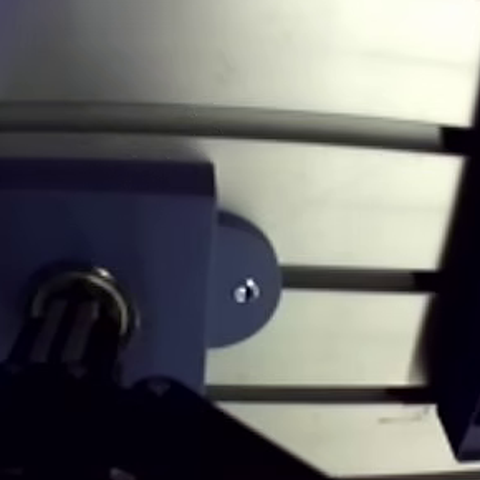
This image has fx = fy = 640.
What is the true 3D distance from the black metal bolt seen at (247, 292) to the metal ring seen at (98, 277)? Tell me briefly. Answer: roughly 4.9 cm
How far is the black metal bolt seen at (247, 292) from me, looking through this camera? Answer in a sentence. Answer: It's 19.7 cm away.
